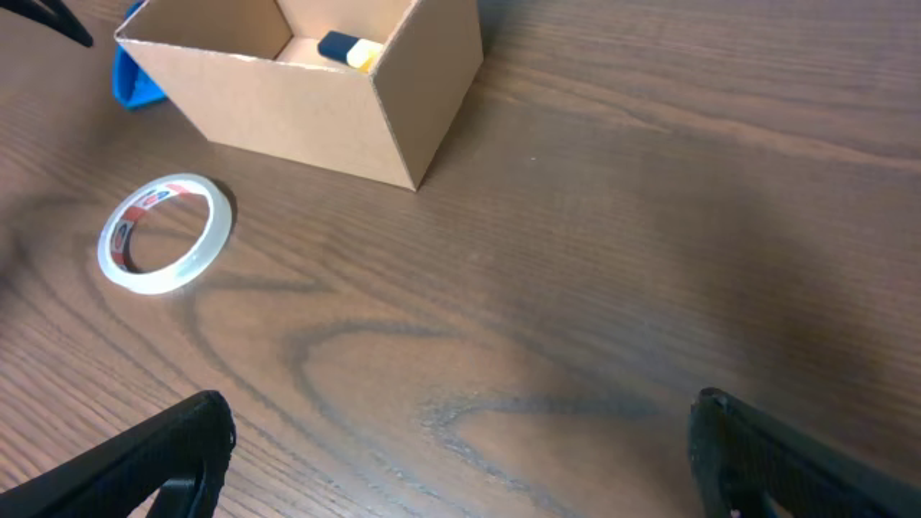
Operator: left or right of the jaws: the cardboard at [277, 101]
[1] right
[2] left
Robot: 2
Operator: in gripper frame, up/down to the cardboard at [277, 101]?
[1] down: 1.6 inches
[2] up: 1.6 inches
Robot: 2
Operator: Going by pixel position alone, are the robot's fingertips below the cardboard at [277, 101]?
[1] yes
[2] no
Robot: 1
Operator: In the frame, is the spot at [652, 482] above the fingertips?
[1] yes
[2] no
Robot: 2
